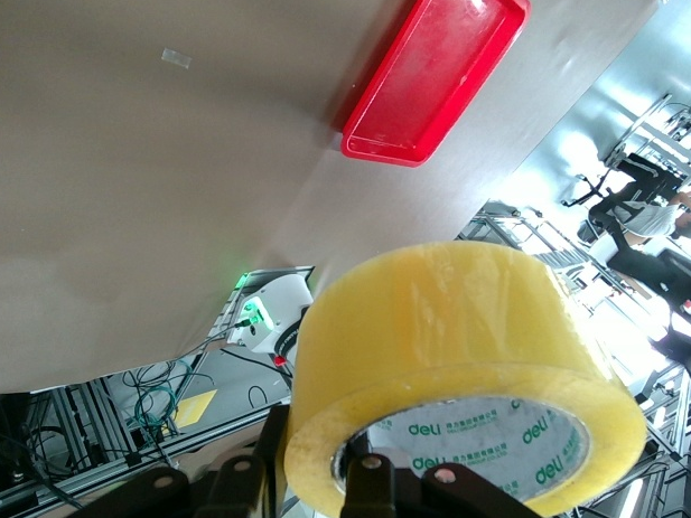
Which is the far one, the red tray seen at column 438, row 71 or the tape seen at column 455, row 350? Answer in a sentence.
Ranking the red tray seen at column 438, row 71 and the tape seen at column 455, row 350 by depth, the farther comes out as the red tray.
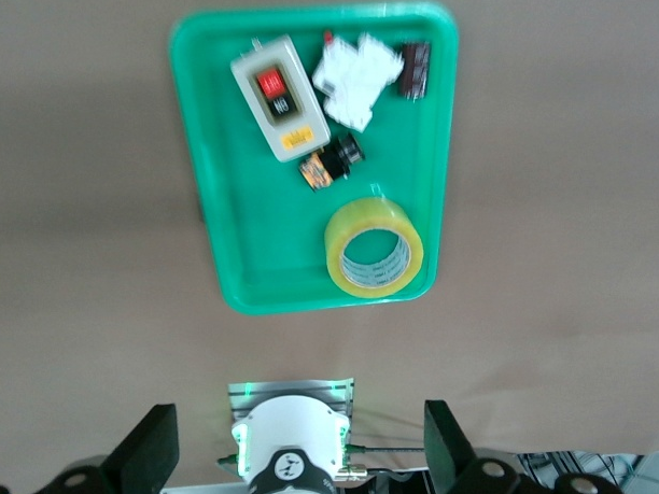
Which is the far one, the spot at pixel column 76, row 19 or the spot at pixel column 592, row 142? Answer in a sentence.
Ranking the spot at pixel column 76, row 19 and the spot at pixel column 592, row 142 by depth, the farther comes out as the spot at pixel column 592, row 142.
